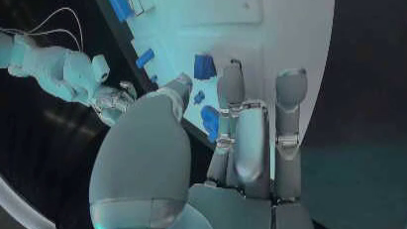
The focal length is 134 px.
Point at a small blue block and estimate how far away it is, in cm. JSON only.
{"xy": [205, 66], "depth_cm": 14.7}
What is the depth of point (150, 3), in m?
0.166
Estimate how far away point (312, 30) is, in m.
0.065
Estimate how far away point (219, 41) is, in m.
0.131
